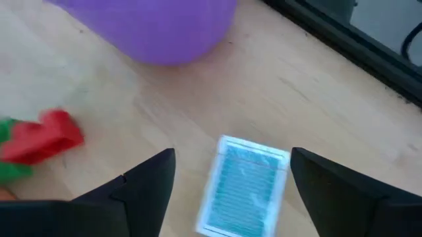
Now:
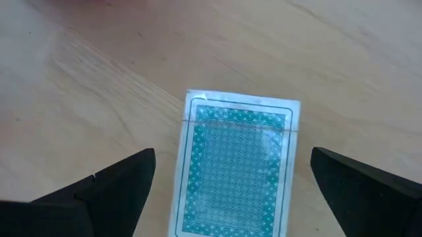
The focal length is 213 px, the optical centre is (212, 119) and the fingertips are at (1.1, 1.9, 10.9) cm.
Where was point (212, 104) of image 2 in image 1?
[236, 146]
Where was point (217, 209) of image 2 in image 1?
[229, 216]
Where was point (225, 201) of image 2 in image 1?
[234, 212]
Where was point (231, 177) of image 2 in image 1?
[241, 195]
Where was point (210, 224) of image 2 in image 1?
[222, 225]
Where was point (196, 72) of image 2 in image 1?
[227, 122]
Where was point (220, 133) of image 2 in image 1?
[239, 165]
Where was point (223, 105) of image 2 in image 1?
[243, 148]
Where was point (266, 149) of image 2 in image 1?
[265, 180]
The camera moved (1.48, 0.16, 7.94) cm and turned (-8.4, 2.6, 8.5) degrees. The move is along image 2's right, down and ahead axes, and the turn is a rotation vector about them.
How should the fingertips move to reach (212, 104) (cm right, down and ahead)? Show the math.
Match in image 1: (236, 146)
Lens distortion: small
Corrected for the turn = (236, 146) rotated by (8.4, -2.6, -8.5) degrees = (228, 112)
Disparity in x = 228 − 212 = 16 px
Pixels from centre = 228 − 212 = 16 px
Depth = (focal length × move right − pixels from centre × move ahead) / disparity = (213 × 1.48 − 16 × 7.94) / 16 = (315.24 − 127.04) / 16 = 188.2 / 16 = 11.8 cm
Right of the camera = (x − centre x) × depth / focal length = (212 − 212) × 11.8 / 213 = 0.0 cm
Down from the camera = (y − centre y) × depth / focal length = (104 − 119) × 11.8 / 213 = -0.8 cm
Offset = (right, down, depth) − fingertips = (0.0, -0.8, 11.8) − (1.1, 1.9, 10.9) = (-1.1, -2.7, 0.9) cm
Between the fingers? no
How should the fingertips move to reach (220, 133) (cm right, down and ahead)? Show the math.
Match in image 1: (239, 165)
Lens distortion: small
Corrected for the turn = (239, 165) rotated by (8.4, -2.6, -8.5) degrees = (233, 129)
Disparity in x = 233 − 220 = 13 px
Pixels from centre = 233 − 212 = 21 px
Depth = (focal length × move right − pixels from centre × move ahead) / disparity = (213 × 1.48 − 21 × 7.94) / 13 = (315.24 − 166.74) / 13 = 148.5 / 13 = 11.4 cm
Right of the camera = (x − centre x) × depth / focal length = (220 − 212) × 11.4 / 213 = 0.4 cm
Down from the camera = (y − centre y) × depth / focal length = (133 − 119) × 11.4 / 213 = 0.7 cm
Offset = (right, down, depth) − fingertips = (0.4, 0.7, 11.4) − (1.1, 1.9, 10.9) = (-0.7, -1.2, 0.5) cm
Between the fingers? maybe
